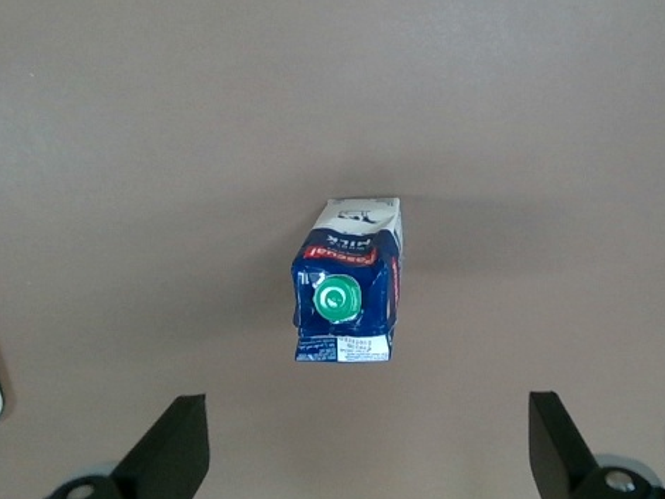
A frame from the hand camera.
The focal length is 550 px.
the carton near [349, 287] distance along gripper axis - 21.3 centimetres
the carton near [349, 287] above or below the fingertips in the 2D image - Above
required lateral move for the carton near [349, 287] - Left
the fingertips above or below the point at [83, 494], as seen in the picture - Above
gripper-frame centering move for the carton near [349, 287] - 2.5 centimetres left, 2.3 centimetres down
